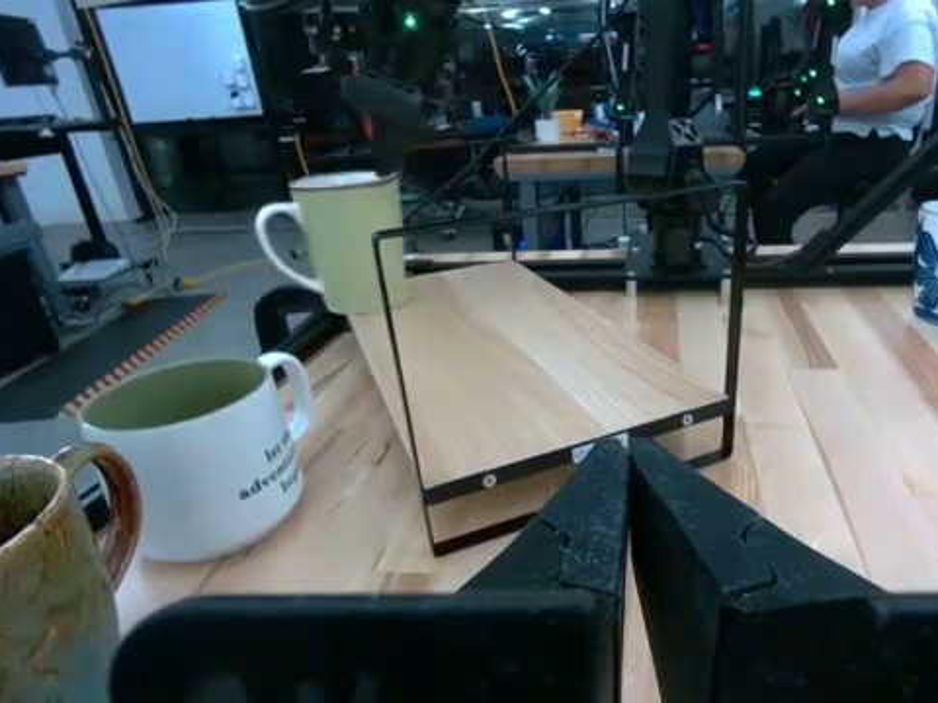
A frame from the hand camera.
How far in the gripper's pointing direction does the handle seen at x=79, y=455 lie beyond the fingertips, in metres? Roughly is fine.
0.14 meters
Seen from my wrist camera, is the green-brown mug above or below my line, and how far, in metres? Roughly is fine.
down: 0.08 meters
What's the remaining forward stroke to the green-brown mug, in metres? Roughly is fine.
0.07 meters
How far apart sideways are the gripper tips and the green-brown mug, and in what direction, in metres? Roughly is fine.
left: 0.19 meters
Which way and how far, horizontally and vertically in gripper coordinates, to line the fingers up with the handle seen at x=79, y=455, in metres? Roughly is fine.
left: 0.22 meters; down: 0.08 meters
